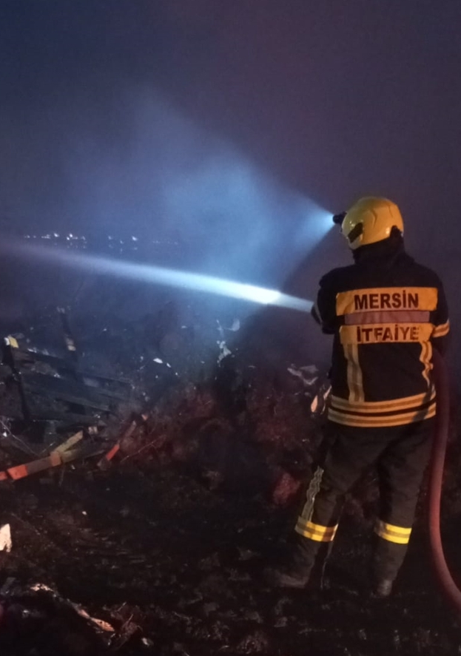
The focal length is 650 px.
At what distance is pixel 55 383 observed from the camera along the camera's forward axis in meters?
5.47

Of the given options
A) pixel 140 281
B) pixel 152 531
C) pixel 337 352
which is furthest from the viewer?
pixel 140 281

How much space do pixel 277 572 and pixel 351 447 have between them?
0.80m

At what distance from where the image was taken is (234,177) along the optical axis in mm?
7493

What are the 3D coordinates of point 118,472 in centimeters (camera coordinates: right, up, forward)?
(-86, -110, 495)

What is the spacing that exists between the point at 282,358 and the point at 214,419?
0.87 metres

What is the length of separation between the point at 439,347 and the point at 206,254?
4.09 m

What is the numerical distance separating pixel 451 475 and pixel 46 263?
4.68 m

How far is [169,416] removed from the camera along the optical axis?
540cm

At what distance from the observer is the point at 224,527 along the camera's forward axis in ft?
13.6

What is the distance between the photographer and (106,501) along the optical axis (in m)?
4.45

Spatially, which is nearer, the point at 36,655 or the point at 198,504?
the point at 36,655

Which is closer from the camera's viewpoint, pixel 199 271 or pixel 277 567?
pixel 277 567

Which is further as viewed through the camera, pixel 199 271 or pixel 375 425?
pixel 199 271

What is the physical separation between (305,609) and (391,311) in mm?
1524

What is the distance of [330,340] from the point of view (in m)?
5.86

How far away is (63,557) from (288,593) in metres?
1.25

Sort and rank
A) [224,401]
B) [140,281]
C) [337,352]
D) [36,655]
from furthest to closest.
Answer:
[140,281], [224,401], [337,352], [36,655]

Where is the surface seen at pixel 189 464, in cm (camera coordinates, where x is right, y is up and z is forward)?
(-32, -106, 502)

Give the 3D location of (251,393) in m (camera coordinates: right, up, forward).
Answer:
(0.18, -0.54, 5.37)

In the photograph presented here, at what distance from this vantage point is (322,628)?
10.0 feet

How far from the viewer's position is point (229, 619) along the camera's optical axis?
3067 millimetres

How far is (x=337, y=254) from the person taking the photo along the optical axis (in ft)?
21.3
